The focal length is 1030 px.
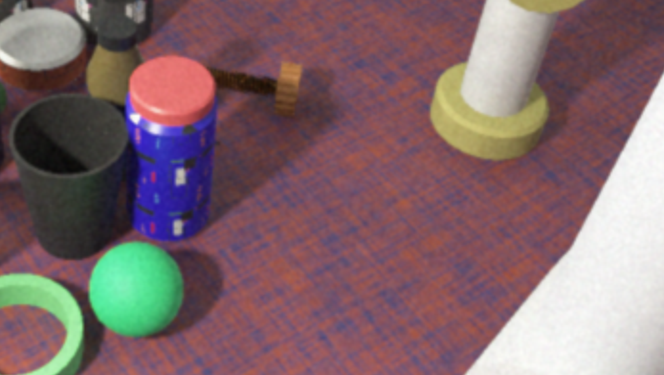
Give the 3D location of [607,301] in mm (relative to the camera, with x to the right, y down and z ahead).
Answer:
(128, 52, 519)

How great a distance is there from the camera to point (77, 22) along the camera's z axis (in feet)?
3.027

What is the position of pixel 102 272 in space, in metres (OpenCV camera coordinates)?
(-0.160, 0.060, 0.714)

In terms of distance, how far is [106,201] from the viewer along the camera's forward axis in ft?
2.446

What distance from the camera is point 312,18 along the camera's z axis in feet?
3.352

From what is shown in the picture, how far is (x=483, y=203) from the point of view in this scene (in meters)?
0.886

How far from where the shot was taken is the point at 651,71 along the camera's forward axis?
3.381ft

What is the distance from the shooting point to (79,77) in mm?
921

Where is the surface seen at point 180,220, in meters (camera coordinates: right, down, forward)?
(-0.116, 0.026, 0.789)

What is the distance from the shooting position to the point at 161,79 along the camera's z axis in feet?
2.381

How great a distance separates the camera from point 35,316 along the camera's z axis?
2.453ft

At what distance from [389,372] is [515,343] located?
0.202m

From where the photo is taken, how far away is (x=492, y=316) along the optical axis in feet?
2.657
